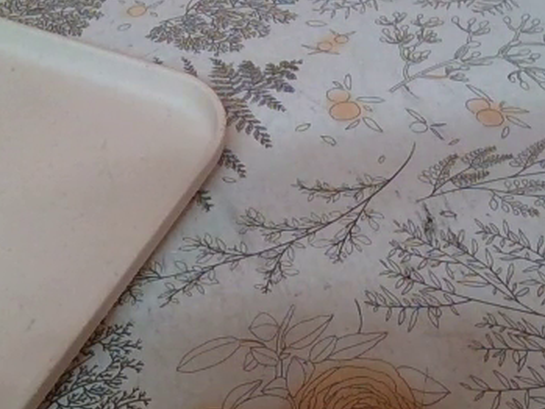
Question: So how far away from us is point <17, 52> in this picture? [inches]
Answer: Roughly 11.0 inches from the viewpoint.

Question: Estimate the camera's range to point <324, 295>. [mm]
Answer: Estimated at 193 millimetres.

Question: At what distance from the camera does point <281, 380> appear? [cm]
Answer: 17.5 centimetres.

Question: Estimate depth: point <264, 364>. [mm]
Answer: Estimated at 178 millimetres.

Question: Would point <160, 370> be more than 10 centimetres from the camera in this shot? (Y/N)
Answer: Y

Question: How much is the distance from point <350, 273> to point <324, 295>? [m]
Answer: Somewhere around 0.012 metres.

